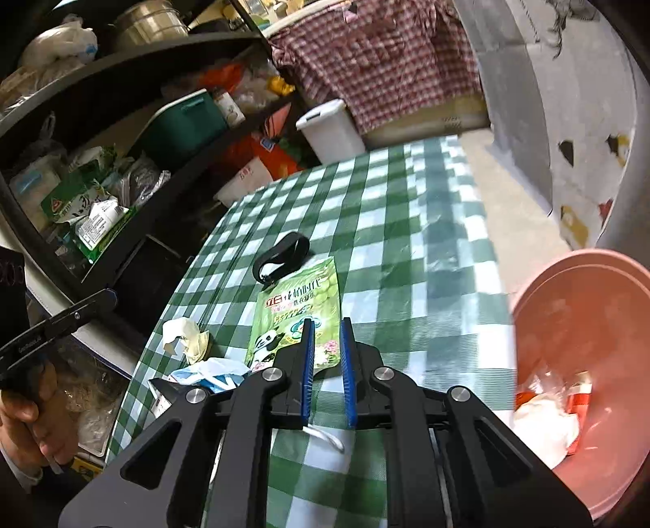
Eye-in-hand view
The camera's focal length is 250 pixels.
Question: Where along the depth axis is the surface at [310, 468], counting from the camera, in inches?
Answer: about 4.9 inches

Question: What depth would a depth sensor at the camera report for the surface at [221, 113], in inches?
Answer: about 23.6 inches

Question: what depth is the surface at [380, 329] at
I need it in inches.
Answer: about 7.1 inches

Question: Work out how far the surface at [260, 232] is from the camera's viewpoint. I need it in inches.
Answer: about 15.0 inches

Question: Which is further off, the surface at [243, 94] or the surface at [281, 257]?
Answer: the surface at [243, 94]

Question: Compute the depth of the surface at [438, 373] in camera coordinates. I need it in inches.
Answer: about 5.3 inches

